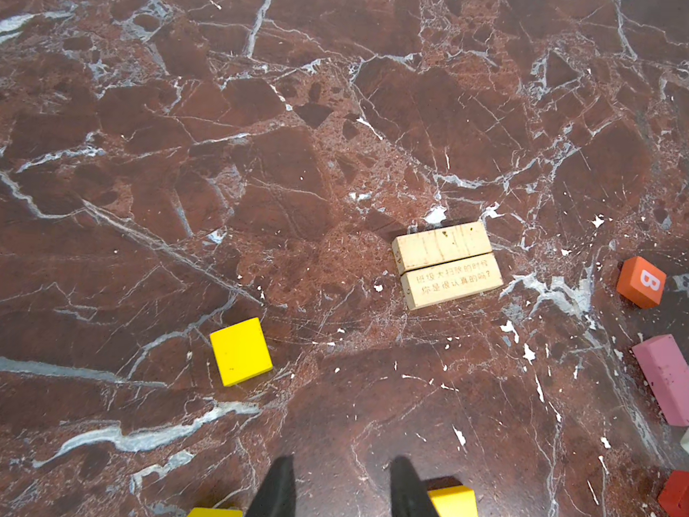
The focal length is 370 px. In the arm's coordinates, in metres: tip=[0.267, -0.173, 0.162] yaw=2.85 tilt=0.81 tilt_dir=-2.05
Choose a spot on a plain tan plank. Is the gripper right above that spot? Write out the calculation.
Plain tan plank: pixel (448, 281)
Spot straight below the gripper: (298, 436)
Error right in the picture ≈ 0.107 m
Error up in the picture ≈ 0.099 m
Picture right, in the arm's axes = (cos(yaw), sin(yaw)) = (cos(2.85), sin(2.85)) = (-0.958, 0.287)
Picture up, in the arm's axes = (-sin(yaw), cos(yaw)) = (-0.287, -0.958)
Move = error right × picture right + error up × picture up = 0.107 × (-0.958, 0.287) + 0.099 × (-0.287, -0.958) = (-0.131, -0.064) m
New position = tip + move = (0.267, -0.173) + (-0.131, -0.064) = (0.136, -0.237) m
Length of the move = √((-0.131)² + (-0.064)²) = 0.146 m
Lined up (within 0.02 m)? 0.146 ≥ 0.02, so no
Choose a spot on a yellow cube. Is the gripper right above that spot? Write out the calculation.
Yellow cube: pixel (239, 344)
Spot straight below the gripper: (298, 436)
Error right in the picture ≈ -0.039 m
Error up in the picture ≈ 0.051 m
Picture right, in the arm's axes = (cos(yaw), sin(yaw)) = (cos(2.85), sin(2.85)) = (-0.958, 0.287)
Picture up, in the arm's axes = (-sin(yaw), cos(yaw)) = (-0.287, -0.958)
Move = error right × picture right + error up × picture up = -0.039 × (-0.958, 0.287) + 0.051 × (-0.287, -0.958) = (0.023, -0.060) m
New position = tip + move = (0.267, -0.173) + (0.023, -0.060) = (0.290, -0.233) m
Length of the move = √(0.023² + (-0.060)²) = 0.064 m
Lined up (within 0.02 m)? 0.064 ≥ 0.02, so no
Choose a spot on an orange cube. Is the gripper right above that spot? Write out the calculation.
Orange cube: pixel (643, 281)
Spot straight below the gripper: (298, 436)
Error right in the picture ≈ 0.282 m
Error up in the picture ≈ 0.107 m
Picture right, in the arm's axes = (cos(yaw), sin(yaw)) = (cos(2.85), sin(2.85)) = (-0.958, 0.287)
Picture up, in the arm's axes = (-sin(yaw), cos(yaw)) = (-0.287, -0.958)
Move = error right × picture right + error up × picture up = 0.282 × (-0.958, 0.287) + 0.107 × (-0.287, -0.958) = (-0.301, -0.022) m
New position = tip + move = (0.267, -0.173) + (-0.301, -0.022) = (-0.034, -0.195) m
Length of the move = √((-0.301)² + (-0.022)²) = 0.302 m
Lined up (within 0.02 m)? 0.302 ≥ 0.02, so no
